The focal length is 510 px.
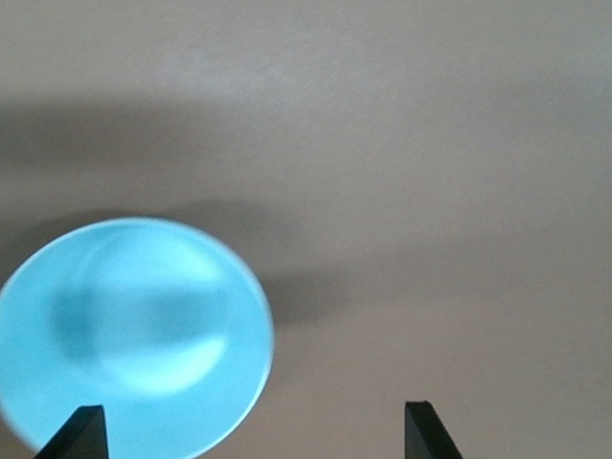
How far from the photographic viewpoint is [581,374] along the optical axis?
0.334 m

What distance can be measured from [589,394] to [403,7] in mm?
275

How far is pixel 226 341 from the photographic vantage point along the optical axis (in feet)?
0.852

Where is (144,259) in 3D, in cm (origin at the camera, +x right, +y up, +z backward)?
(-8.0, -1.5, -25.0)

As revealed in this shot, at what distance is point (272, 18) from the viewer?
0.789 ft

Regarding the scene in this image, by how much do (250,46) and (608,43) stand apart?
20.2 centimetres

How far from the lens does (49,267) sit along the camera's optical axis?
0.224m

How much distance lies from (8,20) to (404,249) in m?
0.221

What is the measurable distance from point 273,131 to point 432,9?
0.102 m

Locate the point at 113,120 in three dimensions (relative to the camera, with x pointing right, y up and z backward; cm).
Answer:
(-9.0, 5.1, -23.3)

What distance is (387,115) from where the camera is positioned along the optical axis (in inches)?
10.41

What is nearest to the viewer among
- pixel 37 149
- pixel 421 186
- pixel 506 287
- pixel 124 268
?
pixel 37 149

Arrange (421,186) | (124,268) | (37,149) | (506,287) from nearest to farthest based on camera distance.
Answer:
(37,149), (124,268), (421,186), (506,287)

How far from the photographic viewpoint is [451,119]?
0.273 metres

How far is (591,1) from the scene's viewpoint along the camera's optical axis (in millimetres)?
278

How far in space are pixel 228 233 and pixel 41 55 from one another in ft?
0.386

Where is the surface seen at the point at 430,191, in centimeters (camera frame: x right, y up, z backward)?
(6.8, 2.1, -27.9)

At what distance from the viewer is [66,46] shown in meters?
0.221

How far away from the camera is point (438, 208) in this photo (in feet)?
0.929

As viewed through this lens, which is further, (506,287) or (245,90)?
(506,287)

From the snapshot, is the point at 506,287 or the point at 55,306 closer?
the point at 55,306

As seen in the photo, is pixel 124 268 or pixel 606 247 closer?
pixel 124 268

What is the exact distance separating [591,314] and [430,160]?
0.155m
